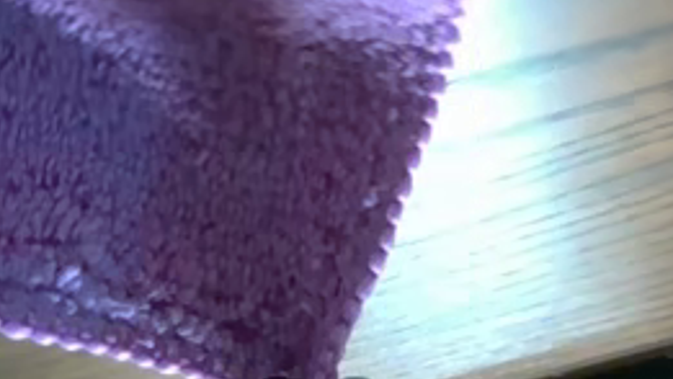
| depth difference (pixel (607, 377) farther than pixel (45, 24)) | 13 cm |
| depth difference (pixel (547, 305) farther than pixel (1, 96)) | 9 cm |
